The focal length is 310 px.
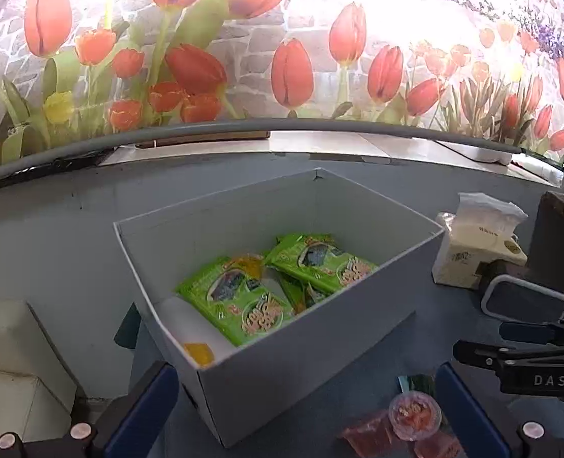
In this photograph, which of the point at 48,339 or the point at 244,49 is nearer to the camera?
the point at 244,49

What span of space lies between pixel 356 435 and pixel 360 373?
0.273 ft

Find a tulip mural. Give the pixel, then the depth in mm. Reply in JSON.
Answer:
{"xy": [263, 22], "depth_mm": 353}

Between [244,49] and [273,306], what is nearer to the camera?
[273,306]

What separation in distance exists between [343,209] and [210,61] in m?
0.28

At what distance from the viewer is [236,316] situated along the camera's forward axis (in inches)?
12.38

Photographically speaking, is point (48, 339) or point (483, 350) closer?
point (483, 350)

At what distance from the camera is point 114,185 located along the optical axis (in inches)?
17.87

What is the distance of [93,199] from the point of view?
0.46 meters

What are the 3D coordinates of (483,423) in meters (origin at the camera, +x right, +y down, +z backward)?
(0.055, 0.052, -0.060)

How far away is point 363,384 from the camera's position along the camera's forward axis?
10.62 inches

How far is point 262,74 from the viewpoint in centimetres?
39.3

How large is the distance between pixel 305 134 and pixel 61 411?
870 mm

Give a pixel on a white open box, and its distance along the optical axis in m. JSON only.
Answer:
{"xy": [293, 368], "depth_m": 0.214}

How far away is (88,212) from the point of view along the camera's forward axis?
464mm

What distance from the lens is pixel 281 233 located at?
0.44 m

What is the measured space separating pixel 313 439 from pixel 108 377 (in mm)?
701

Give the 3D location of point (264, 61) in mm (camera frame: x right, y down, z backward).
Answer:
(-28, -229, -383)

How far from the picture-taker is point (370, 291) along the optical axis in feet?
0.79
